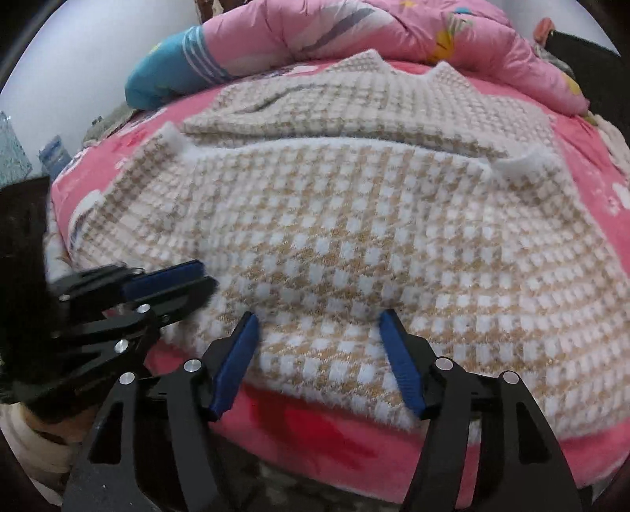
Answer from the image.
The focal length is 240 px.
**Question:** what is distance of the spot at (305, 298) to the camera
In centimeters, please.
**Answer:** 11.7

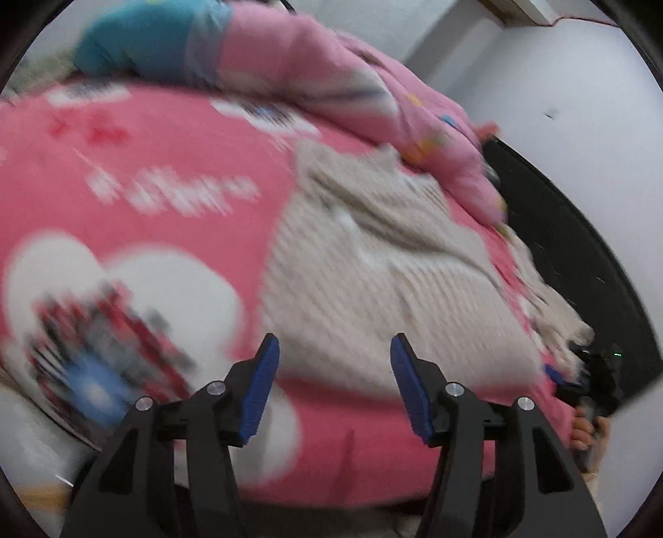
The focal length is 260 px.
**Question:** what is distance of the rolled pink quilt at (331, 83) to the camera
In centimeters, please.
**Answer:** 51.2

